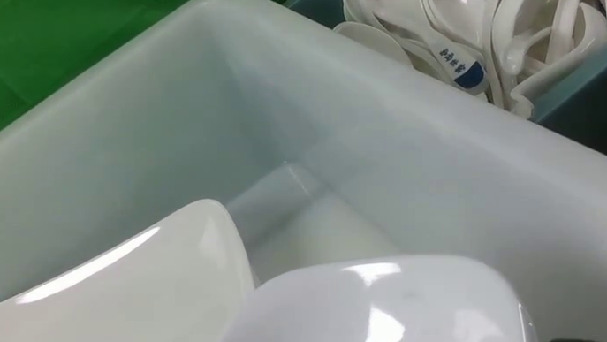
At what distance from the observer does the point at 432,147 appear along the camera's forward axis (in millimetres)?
370

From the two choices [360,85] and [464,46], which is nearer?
[360,85]

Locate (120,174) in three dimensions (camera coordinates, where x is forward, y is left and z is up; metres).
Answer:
(0.588, 0.135, -0.003)

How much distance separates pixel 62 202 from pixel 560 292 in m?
0.373

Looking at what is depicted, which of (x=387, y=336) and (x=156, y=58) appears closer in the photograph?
(x=387, y=336)

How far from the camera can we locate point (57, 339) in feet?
1.792

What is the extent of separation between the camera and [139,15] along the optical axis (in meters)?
0.602

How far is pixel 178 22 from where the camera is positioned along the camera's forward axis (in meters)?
0.568

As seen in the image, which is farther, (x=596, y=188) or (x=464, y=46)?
(x=464, y=46)

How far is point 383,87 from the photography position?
39.2 cm

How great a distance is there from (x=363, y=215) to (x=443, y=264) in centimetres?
26.6

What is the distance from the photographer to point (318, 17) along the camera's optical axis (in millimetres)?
661

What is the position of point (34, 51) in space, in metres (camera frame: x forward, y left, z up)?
(0.572, 0.192, 0.085)

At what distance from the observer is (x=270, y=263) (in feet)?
1.833

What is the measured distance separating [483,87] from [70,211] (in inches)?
12.04

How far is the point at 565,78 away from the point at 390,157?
102 mm

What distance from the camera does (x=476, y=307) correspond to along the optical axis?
266 millimetres

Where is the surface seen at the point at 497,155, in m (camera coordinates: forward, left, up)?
(0.317, -0.077, 0.006)

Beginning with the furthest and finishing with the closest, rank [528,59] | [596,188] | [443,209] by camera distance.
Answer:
[528,59] > [443,209] > [596,188]

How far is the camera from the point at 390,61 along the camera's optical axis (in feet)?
1.327

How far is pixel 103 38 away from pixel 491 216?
354mm

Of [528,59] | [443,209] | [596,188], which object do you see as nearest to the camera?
[596,188]

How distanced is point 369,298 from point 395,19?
310 mm
